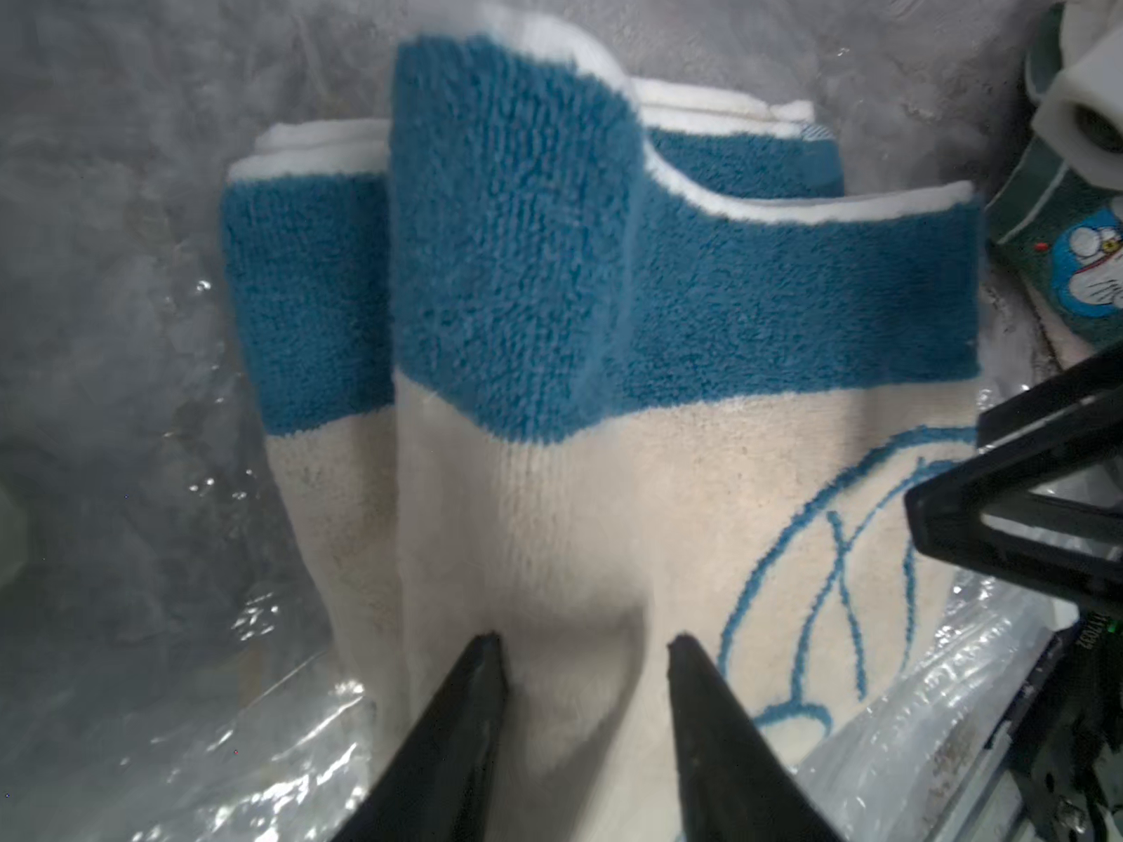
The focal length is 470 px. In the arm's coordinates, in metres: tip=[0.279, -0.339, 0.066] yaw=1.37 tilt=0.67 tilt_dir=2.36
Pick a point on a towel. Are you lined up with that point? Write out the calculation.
Towel: at (543, 473)
Going straight down, the gripper lands at: (591, 670)
Error right in the image ≈ -0.012 m
Error up in the image ≈ 0.037 m
Image right, in the arm's axes = (cos(yaw), sin(yaw)) = (cos(1.37), sin(1.37)) = (0.199, 0.980)
Image up, in the arm's axes = (-sin(yaw), cos(yaw)) = (-0.980, 0.199)
Move = error right × image right + error up × image up = -0.012 × (0.199, 0.980) + 0.037 × (-0.980, 0.199) = (-0.039, -0.004) m
Target = tip + move = (0.279, -0.339) + (-0.039, -0.004) = (0.240, -0.343) m
Distance to move = √((-0.039)² + (-0.004)²) = 0.039 m
Lined up (within 0.02 m)? 0.039 ≥ 0.02, so no
